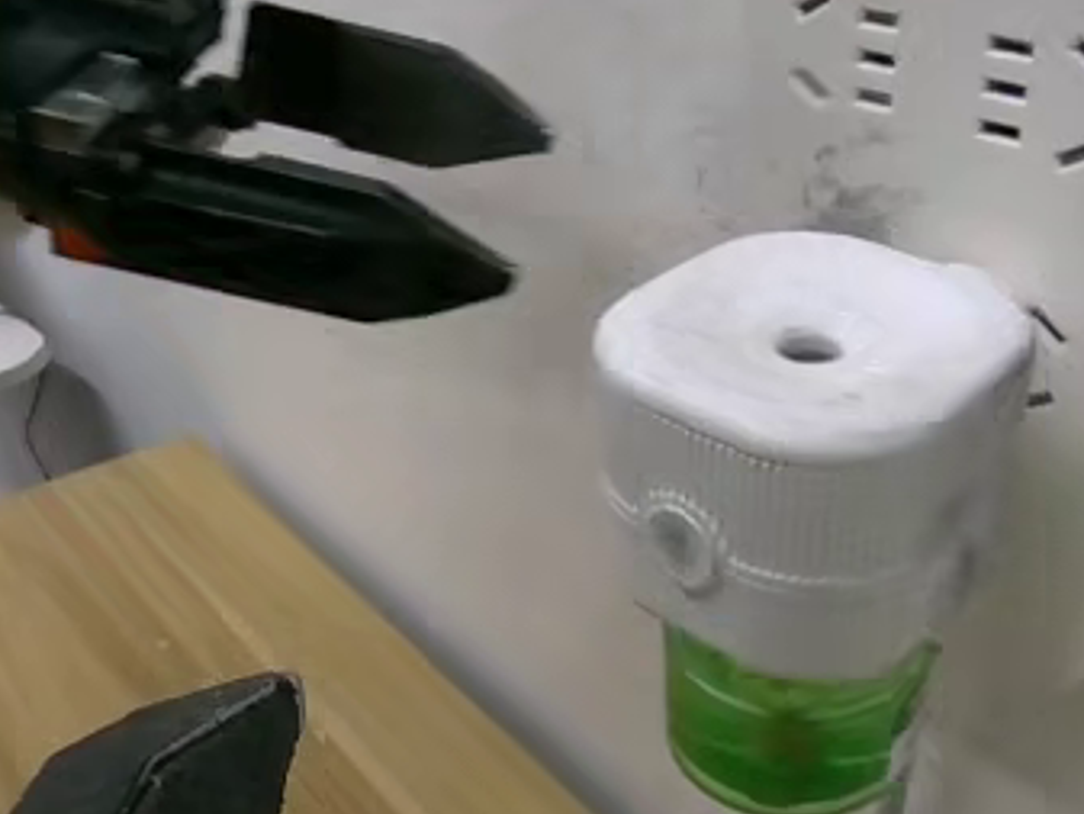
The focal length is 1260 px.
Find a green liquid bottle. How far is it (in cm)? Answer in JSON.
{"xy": [786, 751], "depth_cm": 21.7}
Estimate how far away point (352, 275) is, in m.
0.24
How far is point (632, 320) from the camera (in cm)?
19.6
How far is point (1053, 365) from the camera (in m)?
0.19
